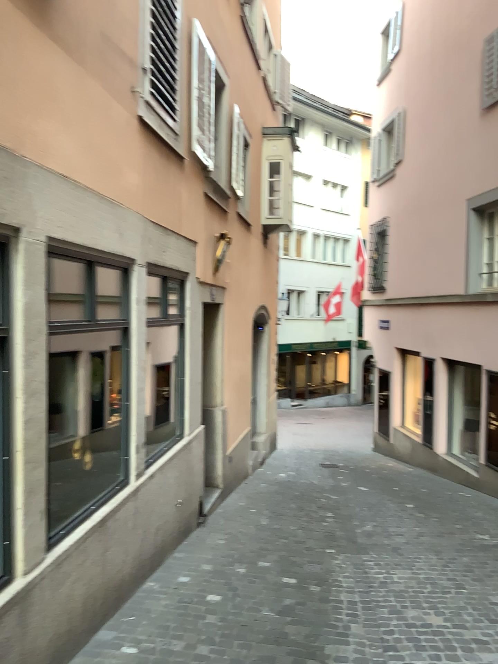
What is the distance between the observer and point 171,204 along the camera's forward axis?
4.78 meters

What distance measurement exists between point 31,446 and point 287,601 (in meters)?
2.35

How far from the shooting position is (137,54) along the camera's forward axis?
403 cm

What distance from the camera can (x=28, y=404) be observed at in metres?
2.69

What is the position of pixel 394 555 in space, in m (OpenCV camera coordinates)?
(1.29, 2.02, 4.99)

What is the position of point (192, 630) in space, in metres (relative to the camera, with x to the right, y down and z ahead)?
(-0.37, 1.92, 3.56)

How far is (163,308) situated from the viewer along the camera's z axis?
4770mm

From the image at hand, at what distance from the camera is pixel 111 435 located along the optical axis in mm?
3869

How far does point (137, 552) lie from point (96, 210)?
8.22ft

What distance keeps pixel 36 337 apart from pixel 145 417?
1.87 metres

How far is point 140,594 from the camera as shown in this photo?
4047 millimetres

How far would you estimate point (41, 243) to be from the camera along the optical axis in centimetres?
277

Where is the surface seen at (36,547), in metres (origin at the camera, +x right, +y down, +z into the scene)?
(-1.07, 1.09, 2.79)

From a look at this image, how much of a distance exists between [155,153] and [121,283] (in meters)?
1.19

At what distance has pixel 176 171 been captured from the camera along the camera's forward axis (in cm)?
491

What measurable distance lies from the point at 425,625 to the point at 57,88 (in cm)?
402

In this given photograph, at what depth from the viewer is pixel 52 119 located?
286cm

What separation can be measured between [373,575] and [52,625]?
2.66 metres
